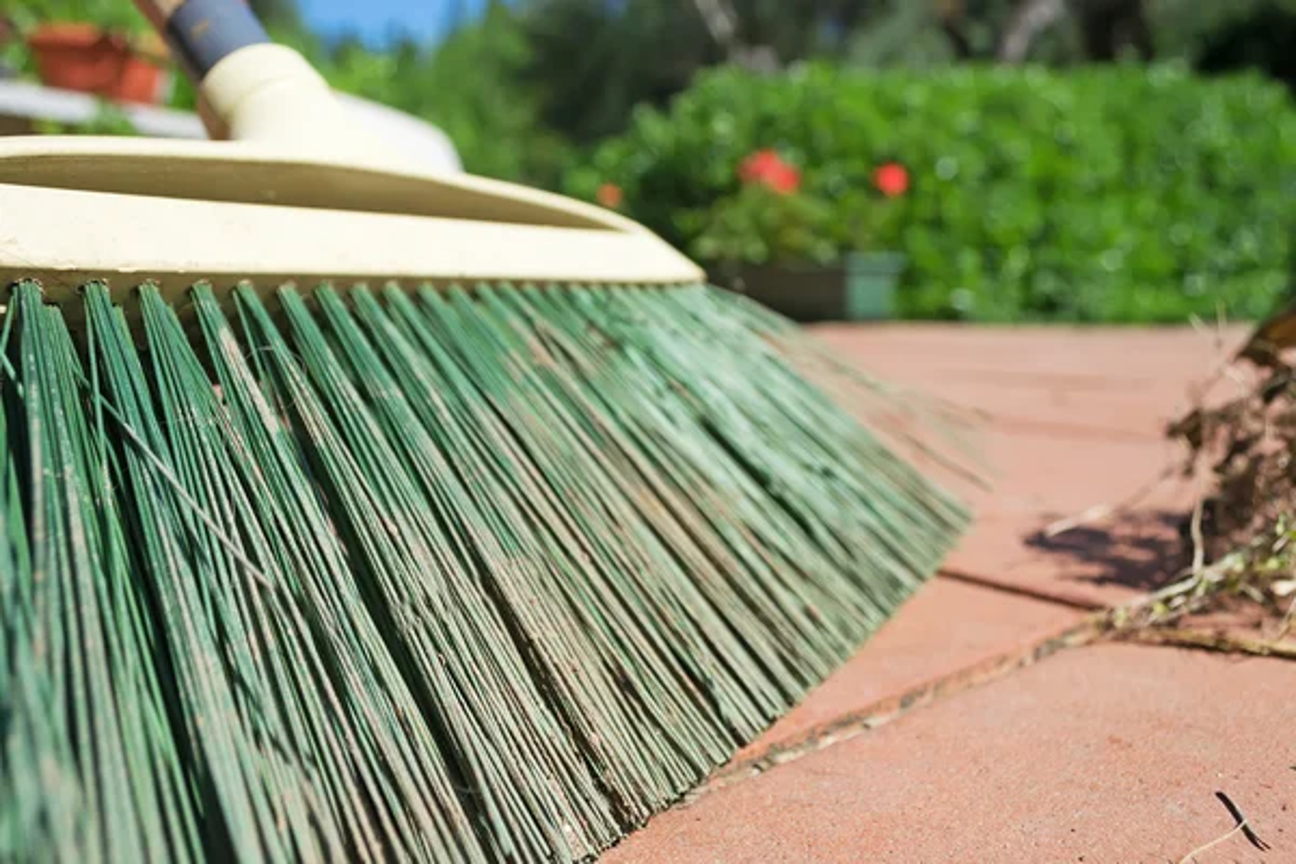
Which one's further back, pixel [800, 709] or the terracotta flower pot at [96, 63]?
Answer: terracotta flower pot at [96, 63]
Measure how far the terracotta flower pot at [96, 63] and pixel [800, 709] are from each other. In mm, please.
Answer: 2576
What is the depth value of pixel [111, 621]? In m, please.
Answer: 1.461
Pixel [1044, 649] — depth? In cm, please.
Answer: 184.5
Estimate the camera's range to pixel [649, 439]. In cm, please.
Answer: 179.4
